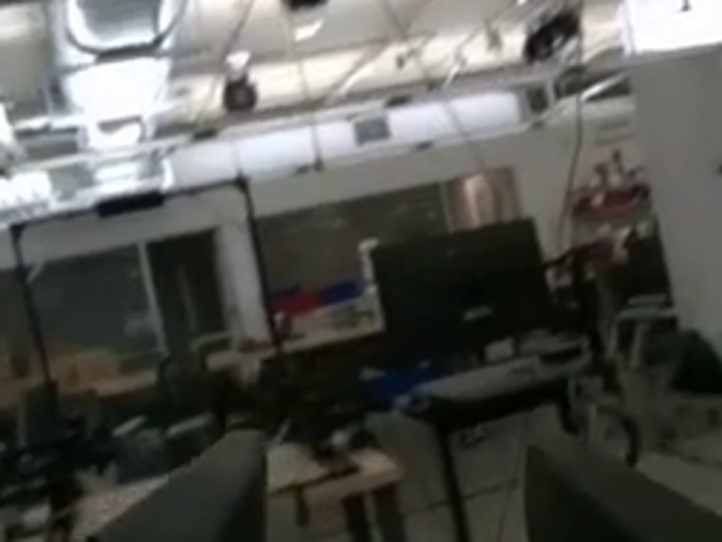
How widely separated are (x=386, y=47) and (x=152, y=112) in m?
1.39

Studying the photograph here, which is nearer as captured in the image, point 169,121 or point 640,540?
point 640,540

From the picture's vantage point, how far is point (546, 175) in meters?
5.54

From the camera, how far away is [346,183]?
5302mm

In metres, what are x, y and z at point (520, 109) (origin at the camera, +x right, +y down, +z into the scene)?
(0.926, -0.942, 5.515)

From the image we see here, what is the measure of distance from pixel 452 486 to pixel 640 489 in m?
3.31

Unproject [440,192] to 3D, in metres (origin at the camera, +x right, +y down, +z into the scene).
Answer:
(0.452, -0.451, 5.410)

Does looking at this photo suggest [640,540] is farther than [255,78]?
No

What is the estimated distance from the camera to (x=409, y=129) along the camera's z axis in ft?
17.71

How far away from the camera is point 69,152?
509.2cm

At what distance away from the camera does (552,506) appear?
0.09m

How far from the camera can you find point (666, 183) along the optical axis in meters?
5.58

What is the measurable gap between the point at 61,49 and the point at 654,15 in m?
3.22

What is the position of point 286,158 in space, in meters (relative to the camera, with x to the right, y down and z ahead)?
(-0.430, -0.637, 5.268)

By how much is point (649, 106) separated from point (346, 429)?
10.770 ft

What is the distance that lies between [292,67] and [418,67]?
0.73m

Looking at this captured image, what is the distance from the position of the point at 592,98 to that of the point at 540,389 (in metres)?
2.94

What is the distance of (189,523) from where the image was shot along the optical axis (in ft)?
0.26

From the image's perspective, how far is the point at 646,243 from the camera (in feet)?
18.58

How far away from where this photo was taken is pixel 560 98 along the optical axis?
18.243 ft
